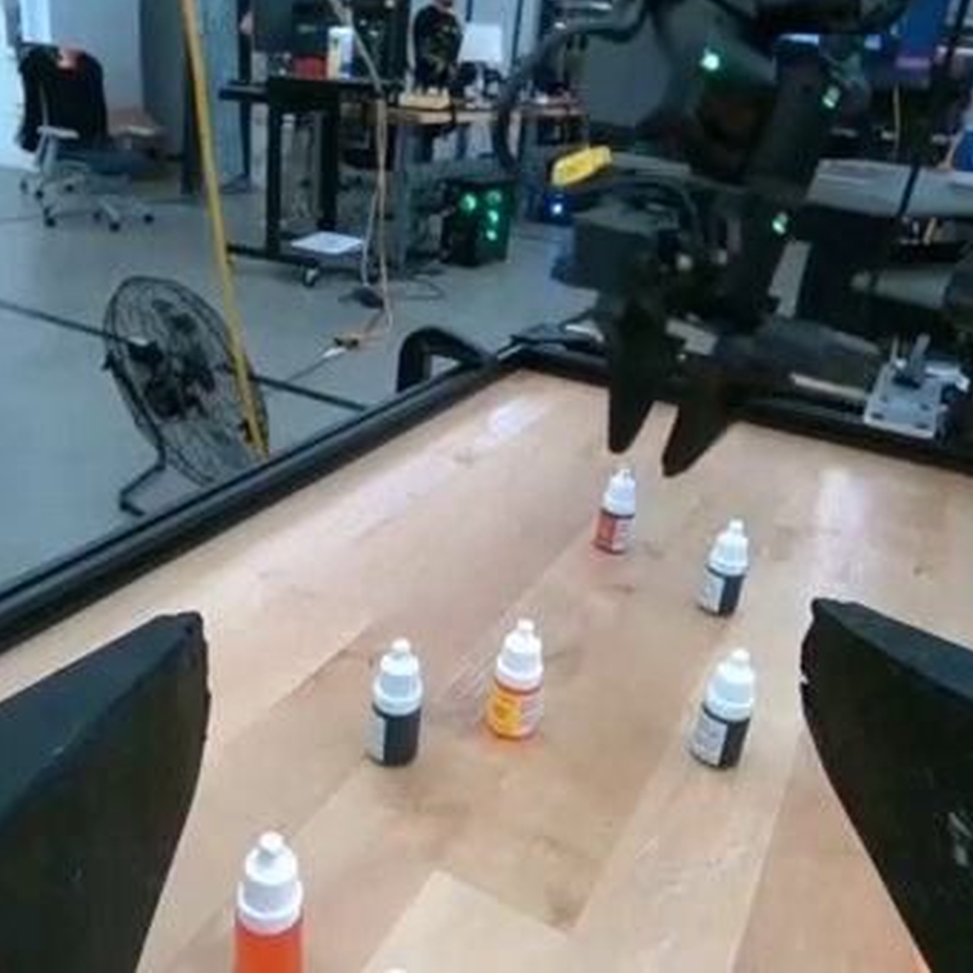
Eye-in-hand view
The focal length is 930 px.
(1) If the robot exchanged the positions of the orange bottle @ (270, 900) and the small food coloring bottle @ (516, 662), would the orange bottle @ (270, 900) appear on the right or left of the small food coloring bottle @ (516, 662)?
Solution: right
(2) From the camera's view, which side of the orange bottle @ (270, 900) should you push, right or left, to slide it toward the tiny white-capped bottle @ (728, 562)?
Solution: left
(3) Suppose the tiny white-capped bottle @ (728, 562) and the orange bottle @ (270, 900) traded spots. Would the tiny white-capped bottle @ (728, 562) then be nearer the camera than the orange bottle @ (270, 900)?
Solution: yes
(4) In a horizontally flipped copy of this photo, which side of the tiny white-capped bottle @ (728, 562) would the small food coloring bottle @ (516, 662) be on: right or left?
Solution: right
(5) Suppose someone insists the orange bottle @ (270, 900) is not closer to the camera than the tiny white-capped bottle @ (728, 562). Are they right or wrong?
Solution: wrong
